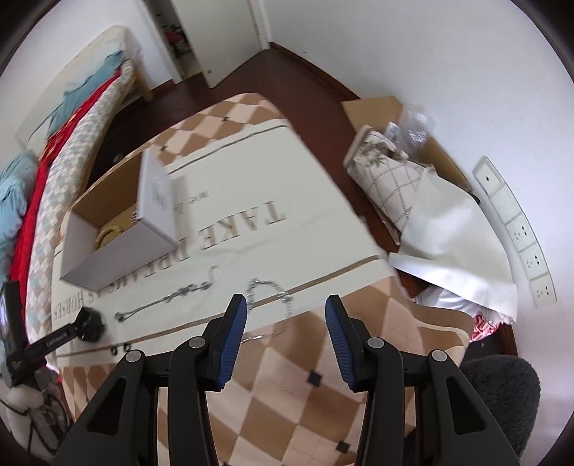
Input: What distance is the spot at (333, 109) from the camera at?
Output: 969 mm.
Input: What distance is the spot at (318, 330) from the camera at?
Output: 187 mm.
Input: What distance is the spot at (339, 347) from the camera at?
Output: 85 mm.
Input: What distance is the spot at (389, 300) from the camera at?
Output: 185 mm.
